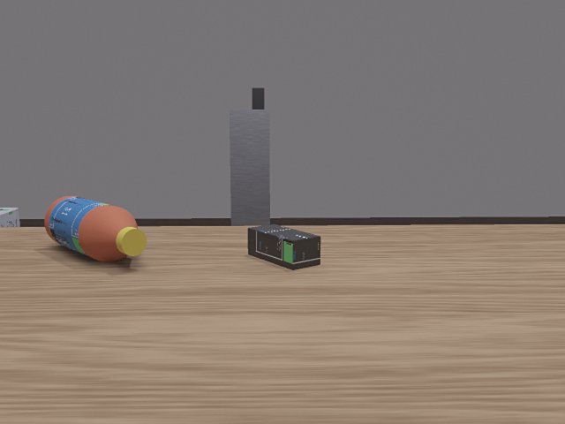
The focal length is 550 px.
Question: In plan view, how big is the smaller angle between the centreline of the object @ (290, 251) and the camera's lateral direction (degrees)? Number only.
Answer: 53

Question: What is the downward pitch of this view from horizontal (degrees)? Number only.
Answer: 10

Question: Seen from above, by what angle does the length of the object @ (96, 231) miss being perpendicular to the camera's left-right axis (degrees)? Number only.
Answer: 43

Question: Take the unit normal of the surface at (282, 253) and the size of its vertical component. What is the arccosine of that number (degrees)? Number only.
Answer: 90

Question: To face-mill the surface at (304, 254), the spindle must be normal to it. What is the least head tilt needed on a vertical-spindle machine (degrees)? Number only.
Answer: 90

